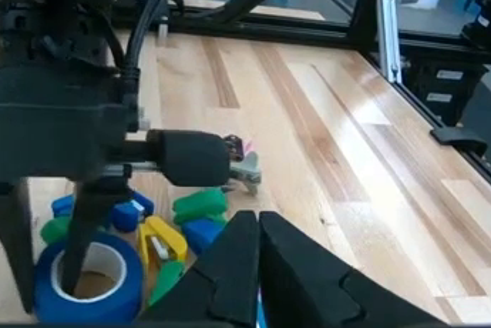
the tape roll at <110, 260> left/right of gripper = left
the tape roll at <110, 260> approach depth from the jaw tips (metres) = 0.143
